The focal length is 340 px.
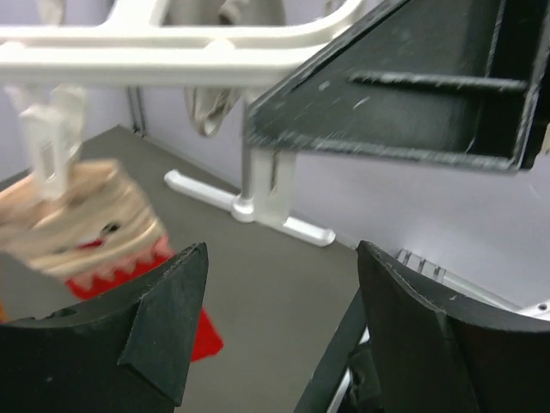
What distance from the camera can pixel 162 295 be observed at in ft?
0.312

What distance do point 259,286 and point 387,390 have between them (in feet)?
1.594

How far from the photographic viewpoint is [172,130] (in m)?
0.832

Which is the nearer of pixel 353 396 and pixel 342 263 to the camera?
pixel 353 396

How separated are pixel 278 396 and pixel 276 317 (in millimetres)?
118

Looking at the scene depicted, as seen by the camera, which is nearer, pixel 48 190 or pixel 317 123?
pixel 317 123

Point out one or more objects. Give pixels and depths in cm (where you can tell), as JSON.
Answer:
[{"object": "red sock", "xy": [203, 337]}, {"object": "clip peg", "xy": [51, 142], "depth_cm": 13.7}]

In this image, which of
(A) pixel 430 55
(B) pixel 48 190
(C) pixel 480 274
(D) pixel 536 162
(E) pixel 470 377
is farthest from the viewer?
(C) pixel 480 274

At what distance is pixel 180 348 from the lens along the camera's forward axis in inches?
4.32

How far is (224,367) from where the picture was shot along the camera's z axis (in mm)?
480

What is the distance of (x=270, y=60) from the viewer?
4.03 inches

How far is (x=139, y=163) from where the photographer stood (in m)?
0.764

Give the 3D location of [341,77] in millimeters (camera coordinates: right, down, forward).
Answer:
(18, -39, 99)

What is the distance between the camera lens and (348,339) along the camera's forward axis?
53.8 cm

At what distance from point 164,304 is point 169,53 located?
3.05 inches

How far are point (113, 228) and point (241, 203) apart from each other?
19.16 inches

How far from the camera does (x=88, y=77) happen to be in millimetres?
114

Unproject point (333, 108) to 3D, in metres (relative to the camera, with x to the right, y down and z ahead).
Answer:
(0.016, -0.029, 0.100)
